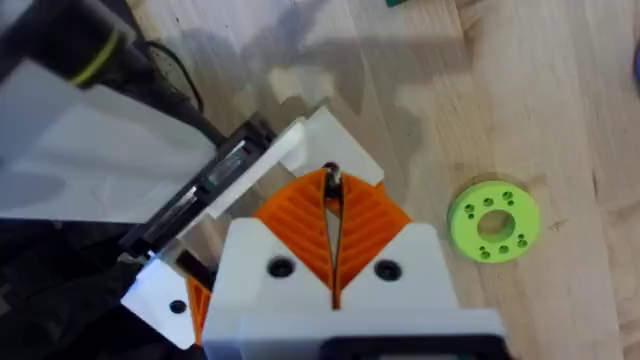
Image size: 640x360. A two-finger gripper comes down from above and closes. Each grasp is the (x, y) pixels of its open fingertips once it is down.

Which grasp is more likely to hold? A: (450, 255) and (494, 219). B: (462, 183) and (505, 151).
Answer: A

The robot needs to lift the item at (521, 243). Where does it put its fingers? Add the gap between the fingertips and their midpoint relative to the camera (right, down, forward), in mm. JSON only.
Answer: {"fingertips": [[492, 217], [534, 186]], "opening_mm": 51, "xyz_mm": [195, 28, 378]}

